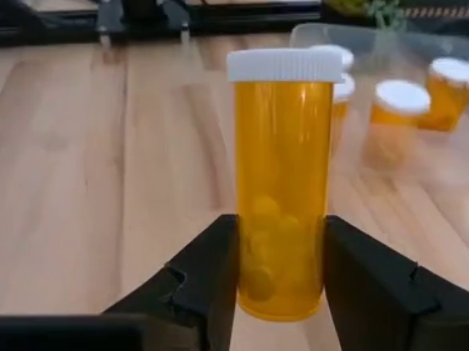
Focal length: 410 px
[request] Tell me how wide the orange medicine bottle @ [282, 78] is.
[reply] I'd say 2.1 cm.
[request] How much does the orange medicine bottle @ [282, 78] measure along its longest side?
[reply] I'd say 6.3 cm.
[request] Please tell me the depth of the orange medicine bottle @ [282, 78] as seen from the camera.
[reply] 8.5 cm, roughly.
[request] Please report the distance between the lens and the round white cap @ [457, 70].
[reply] About 38.1 cm.
